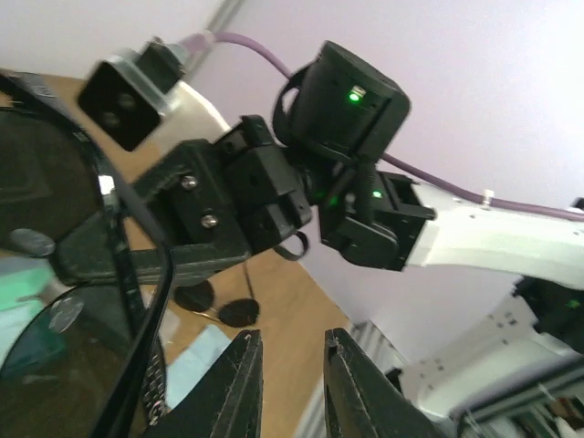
Determine whether pixel <479, 21> or pixel <192, 179> is closer to the camera. Pixel <192, 179>
Please compare pixel <31, 337> and pixel <172, 134> and say which is nearer to the camera. Pixel <31, 337>
At what distance from the camera does pixel <334, 271> appear? About 83.5 cm
Of pixel <176, 335> and pixel <424, 313>, which is a longer way from the camera? Pixel <424, 313>
